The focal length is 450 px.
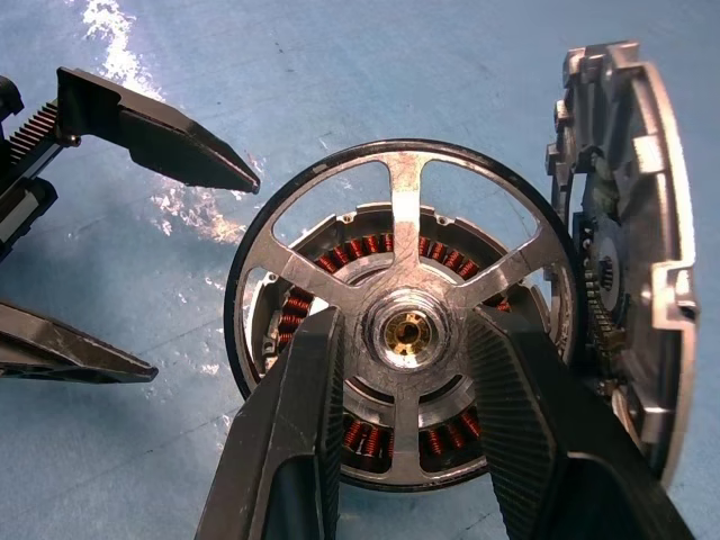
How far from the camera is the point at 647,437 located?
0.223ft

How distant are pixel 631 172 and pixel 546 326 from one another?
0.046 metres

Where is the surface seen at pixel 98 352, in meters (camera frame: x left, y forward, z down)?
(0.069, 0.118, 0.022)

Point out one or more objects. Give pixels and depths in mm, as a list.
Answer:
- lid (624, 242): 78 mm
- spoked rotor (397, 338): 103 mm

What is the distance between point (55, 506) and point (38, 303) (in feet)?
0.256

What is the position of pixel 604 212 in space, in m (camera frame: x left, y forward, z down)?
(-0.050, 0.089, -0.012)

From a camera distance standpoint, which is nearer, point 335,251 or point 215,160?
point 335,251

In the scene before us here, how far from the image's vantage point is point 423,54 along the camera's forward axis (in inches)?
10.79

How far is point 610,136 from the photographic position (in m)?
0.083

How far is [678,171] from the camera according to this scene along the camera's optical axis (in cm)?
6.6

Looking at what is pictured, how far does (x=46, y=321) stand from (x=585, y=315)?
134 mm

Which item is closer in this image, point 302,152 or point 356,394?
point 356,394

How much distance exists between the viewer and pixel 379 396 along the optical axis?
0.112 meters

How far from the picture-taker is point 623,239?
3.10 inches

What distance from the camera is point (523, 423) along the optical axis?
68 millimetres

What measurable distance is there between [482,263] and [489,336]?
0.042 m

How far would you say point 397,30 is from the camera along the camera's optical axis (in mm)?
284

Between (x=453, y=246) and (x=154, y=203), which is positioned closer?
(x=453, y=246)
